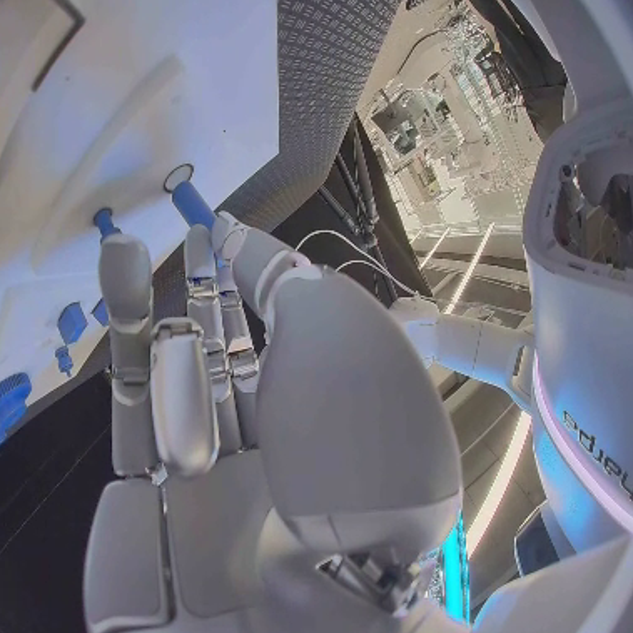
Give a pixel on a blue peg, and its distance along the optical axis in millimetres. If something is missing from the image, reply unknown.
(194, 197), 118 millimetres

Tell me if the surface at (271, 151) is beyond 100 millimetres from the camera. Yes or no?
yes

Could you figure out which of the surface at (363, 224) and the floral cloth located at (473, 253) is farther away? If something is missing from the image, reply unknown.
unknown

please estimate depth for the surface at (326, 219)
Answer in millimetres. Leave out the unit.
653

